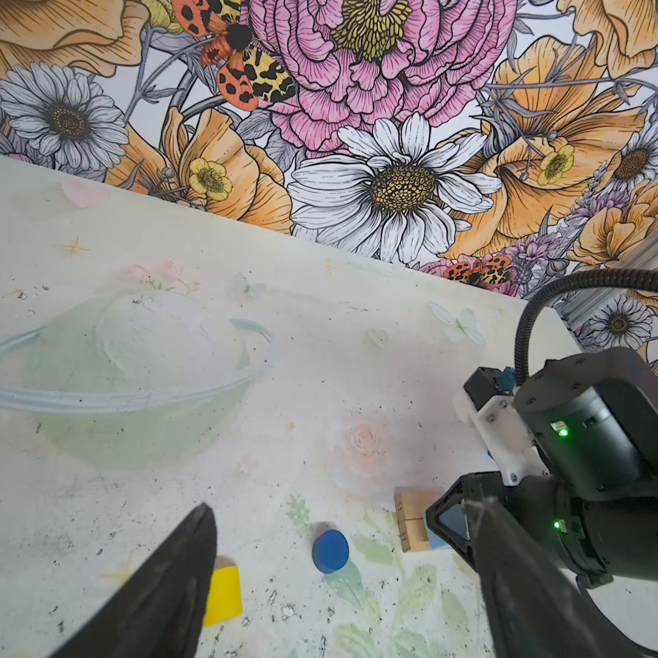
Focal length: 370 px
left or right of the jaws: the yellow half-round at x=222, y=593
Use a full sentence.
To line up with the yellow half-round at x=222, y=593, the gripper must shift left.

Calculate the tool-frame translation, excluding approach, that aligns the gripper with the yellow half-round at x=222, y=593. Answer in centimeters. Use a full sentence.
To center the yellow half-round at x=222, y=593 on the tool axis, the gripper moves 9.1 cm to the left and 20.7 cm down.

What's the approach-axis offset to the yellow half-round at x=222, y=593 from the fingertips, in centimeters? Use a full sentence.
The approach-axis offset between the TCP and the yellow half-round at x=222, y=593 is 9.9 cm.

